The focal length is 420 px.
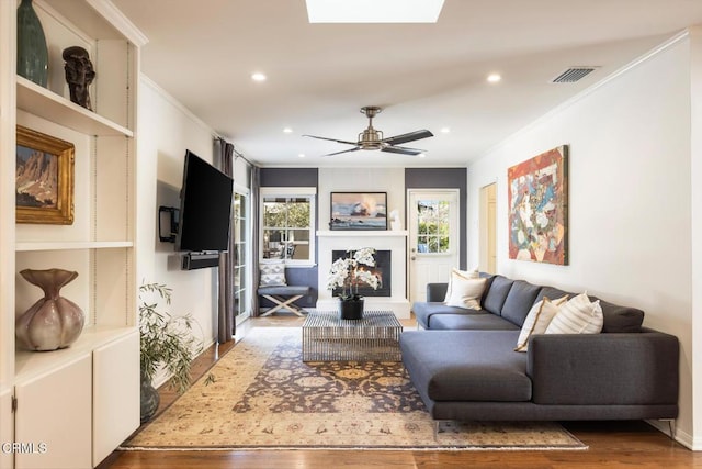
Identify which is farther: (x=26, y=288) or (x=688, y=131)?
(x=688, y=131)

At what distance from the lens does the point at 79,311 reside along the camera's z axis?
205cm

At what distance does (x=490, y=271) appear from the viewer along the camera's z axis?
6379 mm

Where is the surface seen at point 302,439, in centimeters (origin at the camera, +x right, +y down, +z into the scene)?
(-30, 125, 254)

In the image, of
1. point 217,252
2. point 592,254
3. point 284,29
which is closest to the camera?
point 284,29

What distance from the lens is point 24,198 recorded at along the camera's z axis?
197 centimetres

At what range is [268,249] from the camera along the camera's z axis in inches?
275

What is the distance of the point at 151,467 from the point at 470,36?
306cm

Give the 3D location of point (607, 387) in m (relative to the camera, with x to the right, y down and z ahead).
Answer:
(1.54, 0.92, 2.50)

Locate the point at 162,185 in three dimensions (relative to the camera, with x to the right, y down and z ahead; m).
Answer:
(-1.64, -0.43, 3.63)

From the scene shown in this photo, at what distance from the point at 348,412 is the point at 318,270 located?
13.1ft

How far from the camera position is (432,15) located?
2.31 metres

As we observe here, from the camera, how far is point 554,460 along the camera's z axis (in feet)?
7.62

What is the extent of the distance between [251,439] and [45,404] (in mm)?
1200

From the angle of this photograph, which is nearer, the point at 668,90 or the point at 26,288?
the point at 26,288

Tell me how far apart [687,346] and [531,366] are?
908mm

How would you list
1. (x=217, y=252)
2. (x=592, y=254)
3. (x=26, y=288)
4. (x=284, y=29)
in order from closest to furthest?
(x=26, y=288)
(x=284, y=29)
(x=592, y=254)
(x=217, y=252)

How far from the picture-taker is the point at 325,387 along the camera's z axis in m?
3.42

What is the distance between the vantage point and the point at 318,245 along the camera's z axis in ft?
22.4

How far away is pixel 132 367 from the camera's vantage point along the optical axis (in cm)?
236

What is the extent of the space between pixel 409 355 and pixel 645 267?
170 cm

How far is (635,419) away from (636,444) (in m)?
0.15

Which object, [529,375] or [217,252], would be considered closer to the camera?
[529,375]
